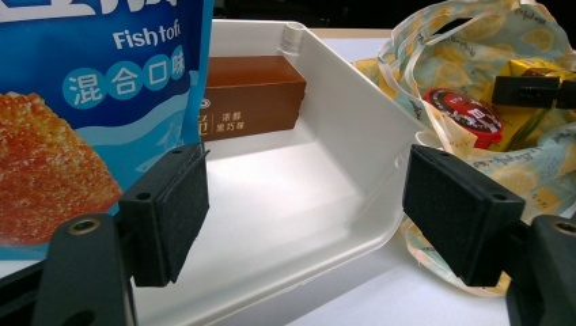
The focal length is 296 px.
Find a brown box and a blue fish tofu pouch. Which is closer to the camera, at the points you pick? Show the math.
Brown box: pixel (252, 95), depth ~ 23.9 cm
Blue fish tofu pouch: pixel (102, 102), depth ~ 12.3 cm
Depths: 12.3 < 23.9
Closer to the camera: blue fish tofu pouch
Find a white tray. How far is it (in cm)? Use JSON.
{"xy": [353, 116], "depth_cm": 23.7}
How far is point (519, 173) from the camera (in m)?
0.194
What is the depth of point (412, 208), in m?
0.103
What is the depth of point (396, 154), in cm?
20.5
